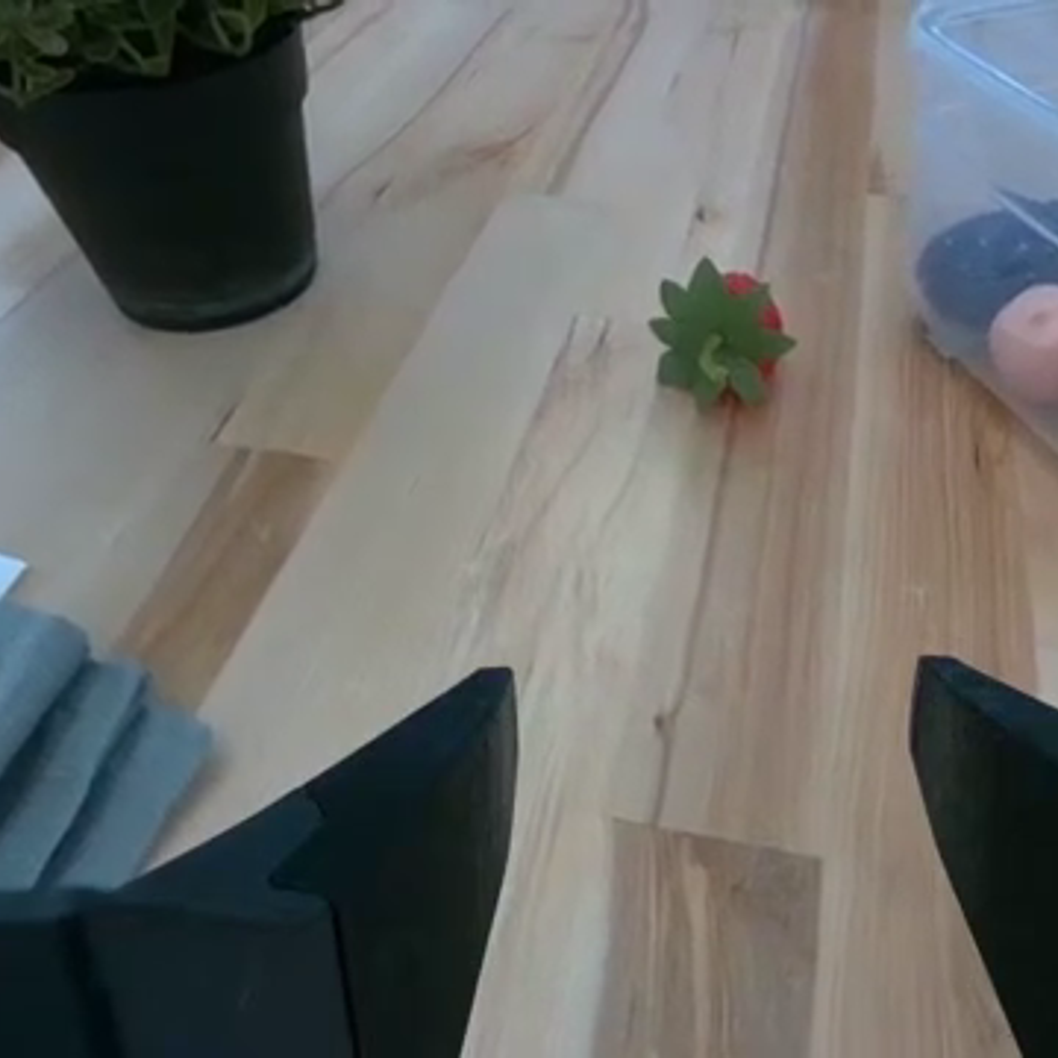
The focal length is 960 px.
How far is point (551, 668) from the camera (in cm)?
20.9
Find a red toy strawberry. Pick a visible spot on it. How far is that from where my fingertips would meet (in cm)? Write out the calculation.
Where the fingertips would meet: pixel (709, 706), depth ≈ 11.0 cm
Red toy strawberry: pixel (718, 333), depth ≈ 25.4 cm
Ahead = object depth − fingertip depth = 25.4 − 11.0 = 14.4 cm
Right of the fingertips ≈ 1.6 cm
Down from the fingertips ≈ -7.4 cm
Straight-line distance = √(ahead² + right² + down²) = √(14.4² + 1.6² + (-7.4)²) = 16.3 cm
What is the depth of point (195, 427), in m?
0.260
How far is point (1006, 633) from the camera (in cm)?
21.6
